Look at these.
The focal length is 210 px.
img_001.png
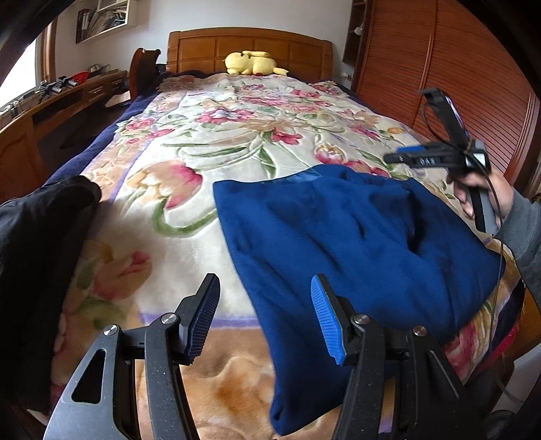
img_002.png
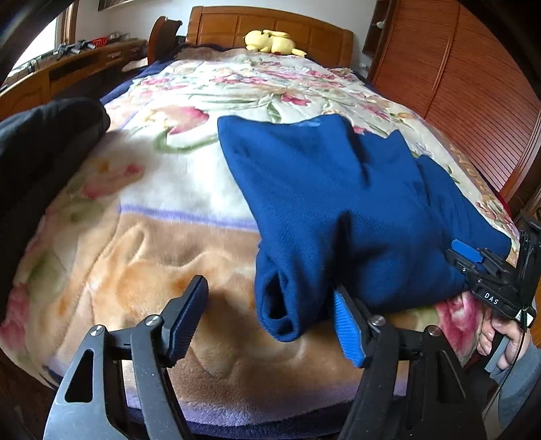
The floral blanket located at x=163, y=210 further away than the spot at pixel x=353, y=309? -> yes
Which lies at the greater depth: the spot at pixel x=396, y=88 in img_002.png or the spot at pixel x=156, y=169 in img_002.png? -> the spot at pixel x=396, y=88 in img_002.png
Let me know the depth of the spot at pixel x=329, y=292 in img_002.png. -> 10.3 cm
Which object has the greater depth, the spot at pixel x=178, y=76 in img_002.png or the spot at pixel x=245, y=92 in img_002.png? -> the spot at pixel x=178, y=76 in img_002.png
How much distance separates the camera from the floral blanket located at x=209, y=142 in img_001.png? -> 44.6 cm
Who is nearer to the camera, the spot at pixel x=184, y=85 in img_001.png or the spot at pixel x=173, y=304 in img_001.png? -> the spot at pixel x=173, y=304 in img_001.png
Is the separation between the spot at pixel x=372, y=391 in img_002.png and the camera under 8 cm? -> yes
